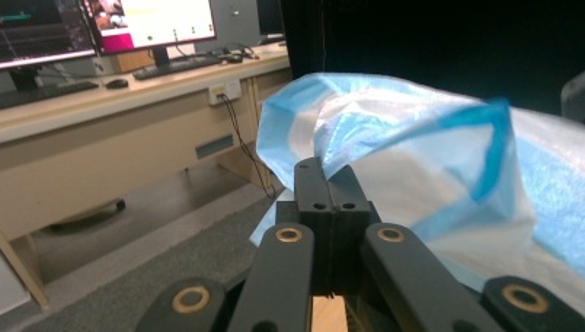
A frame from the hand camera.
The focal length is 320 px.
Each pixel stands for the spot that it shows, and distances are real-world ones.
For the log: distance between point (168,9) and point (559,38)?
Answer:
~1602 mm
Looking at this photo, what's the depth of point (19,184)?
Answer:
~1091 mm
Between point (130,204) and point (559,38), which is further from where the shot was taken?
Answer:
Point (130,204)
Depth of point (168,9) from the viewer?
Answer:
~1580 mm
